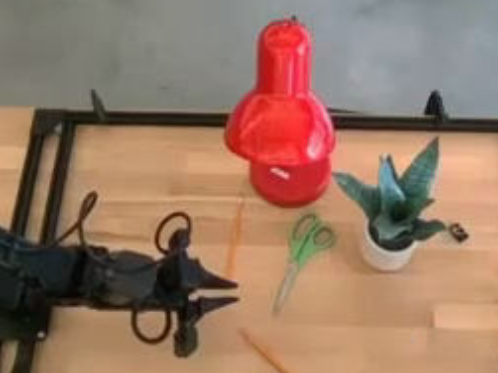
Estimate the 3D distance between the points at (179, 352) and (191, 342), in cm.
3.1
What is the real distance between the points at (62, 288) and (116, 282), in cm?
8.9
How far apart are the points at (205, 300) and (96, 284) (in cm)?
15.6
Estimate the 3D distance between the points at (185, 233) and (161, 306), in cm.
11.3
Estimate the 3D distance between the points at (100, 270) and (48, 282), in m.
0.082
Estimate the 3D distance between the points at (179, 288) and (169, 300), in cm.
4.5
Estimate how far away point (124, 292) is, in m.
0.780
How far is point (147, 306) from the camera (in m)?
0.878
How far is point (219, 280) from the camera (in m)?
0.937
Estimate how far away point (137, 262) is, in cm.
80.0
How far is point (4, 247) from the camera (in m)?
0.771
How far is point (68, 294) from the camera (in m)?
0.825
